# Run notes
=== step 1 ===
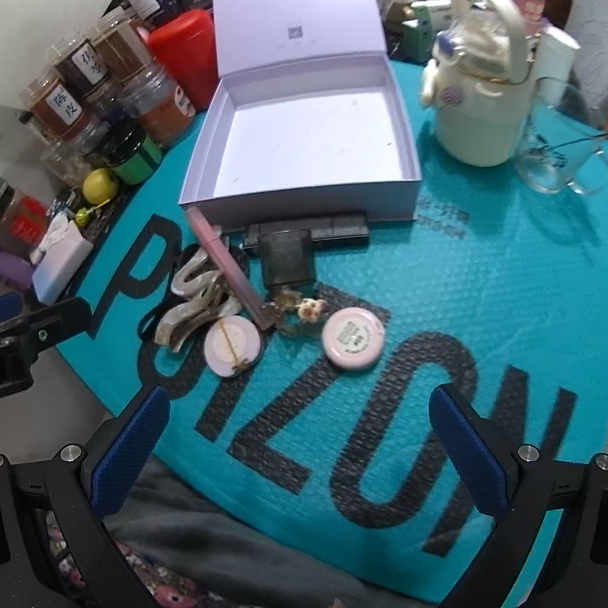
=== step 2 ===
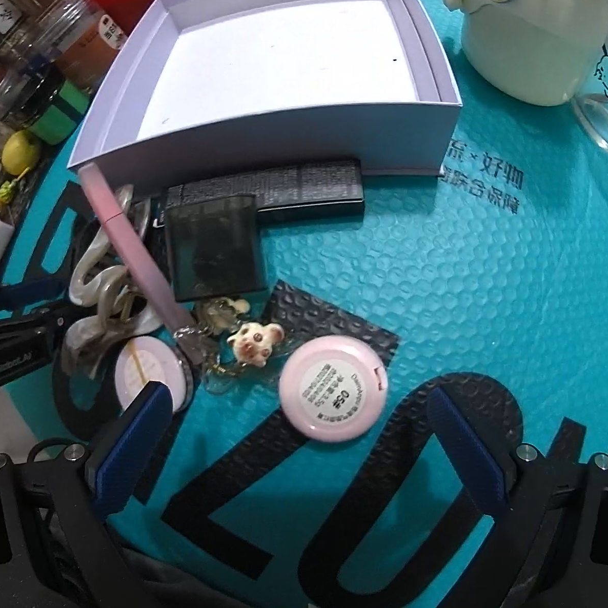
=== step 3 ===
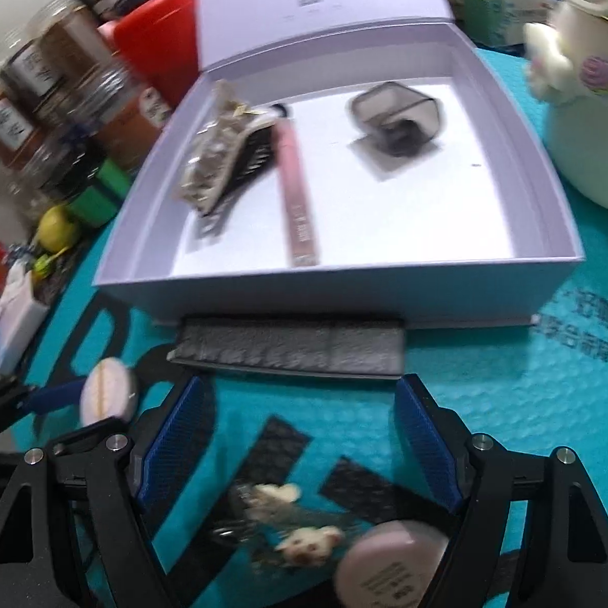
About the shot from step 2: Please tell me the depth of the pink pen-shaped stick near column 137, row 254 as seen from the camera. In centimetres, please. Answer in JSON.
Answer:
{"answer_cm": 14.8}
